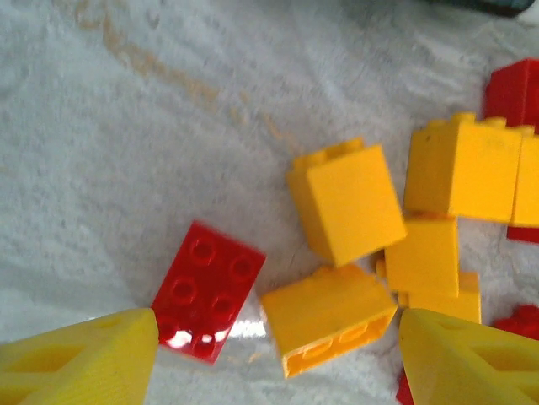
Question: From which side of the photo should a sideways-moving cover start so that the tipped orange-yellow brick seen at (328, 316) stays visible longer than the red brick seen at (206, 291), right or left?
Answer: left

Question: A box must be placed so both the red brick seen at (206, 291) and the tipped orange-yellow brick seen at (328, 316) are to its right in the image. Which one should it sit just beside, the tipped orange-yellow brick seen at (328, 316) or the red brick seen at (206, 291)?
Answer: the red brick

